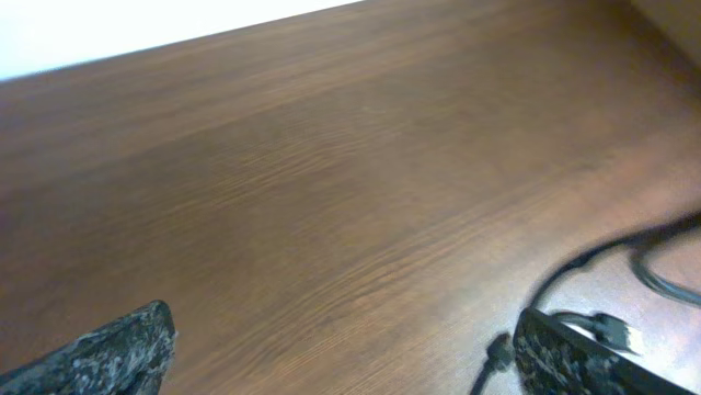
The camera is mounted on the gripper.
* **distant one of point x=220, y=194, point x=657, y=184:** point x=657, y=184
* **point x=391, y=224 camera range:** 44 centimetres
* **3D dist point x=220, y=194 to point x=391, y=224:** 20 centimetres
